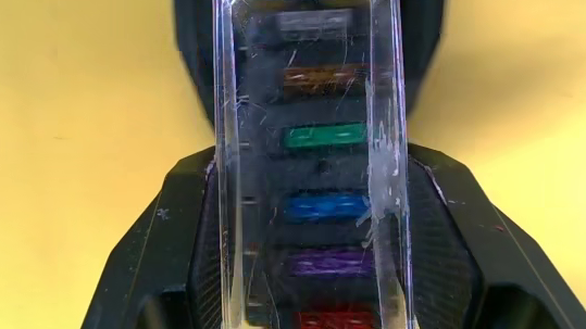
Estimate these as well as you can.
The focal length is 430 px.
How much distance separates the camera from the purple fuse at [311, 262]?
0.095 m.
